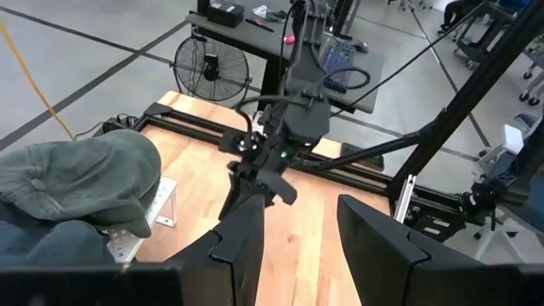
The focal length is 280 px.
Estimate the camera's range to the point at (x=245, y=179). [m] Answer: 0.415
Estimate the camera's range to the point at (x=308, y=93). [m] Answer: 0.378
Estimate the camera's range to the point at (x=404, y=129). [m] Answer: 2.708
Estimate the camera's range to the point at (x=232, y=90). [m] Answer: 2.168
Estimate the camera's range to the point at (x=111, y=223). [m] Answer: 0.352
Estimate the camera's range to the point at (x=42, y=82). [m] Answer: 2.028
